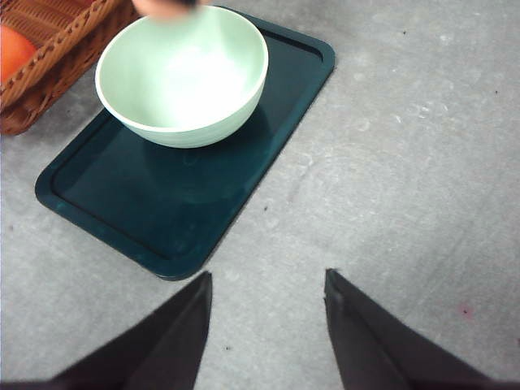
Test: the bowl at pixel <183, 77> width greater than 2.4 in?
Answer: Yes.
How far does the camera sit from the tray at pixel <188, 204>? Measure in inches. Roughly is fine. Tell me briefly.
Answer: 12 in from the camera.
How far from the camera would you say the bowl at pixel <183, 77> is? Measure in inches. Roughly is fine. Tell me briefly.
Answer: 13 in, roughly.
How far does the camera sit from the basket at pixel <49, 57>? Measure in inches. Roughly is fine. Tell me briefly.
Answer: Close to 12 in.
